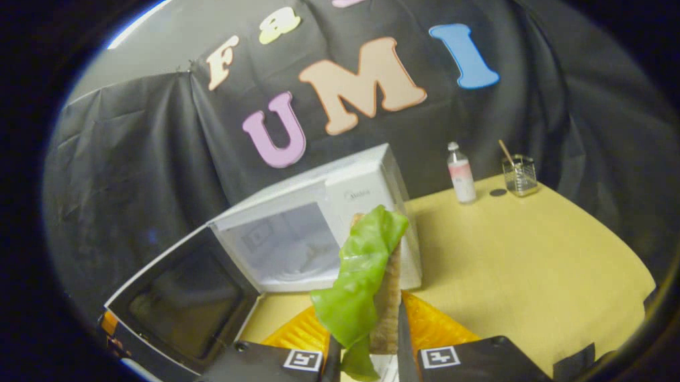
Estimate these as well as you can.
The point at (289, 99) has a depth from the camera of 74.6 centimetres.
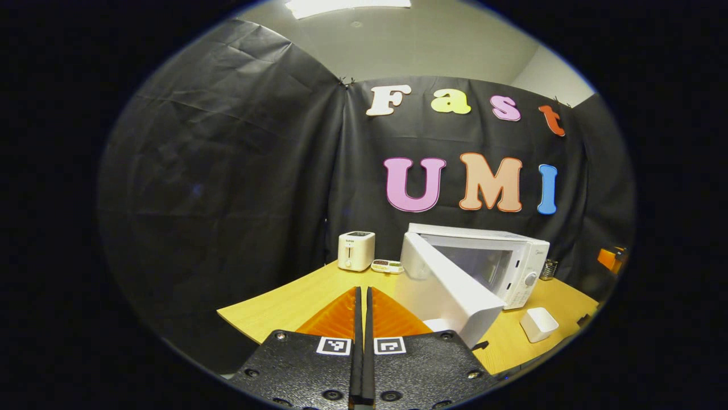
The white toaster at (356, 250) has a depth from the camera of 69.9 centimetres.
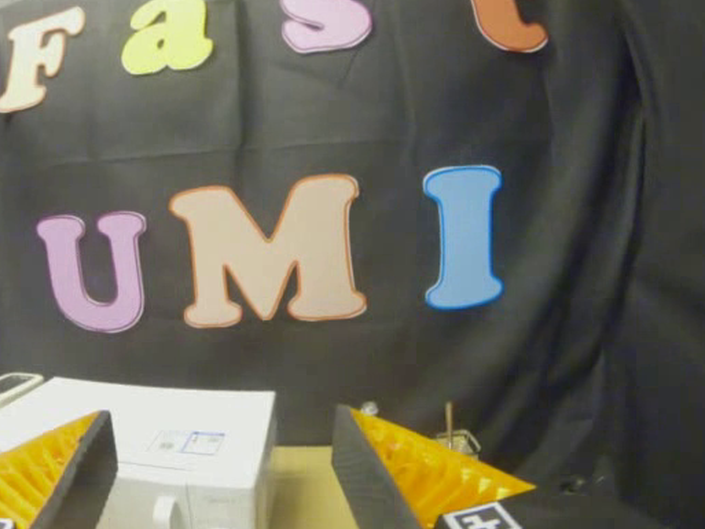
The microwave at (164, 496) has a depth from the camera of 41.0 centimetres.
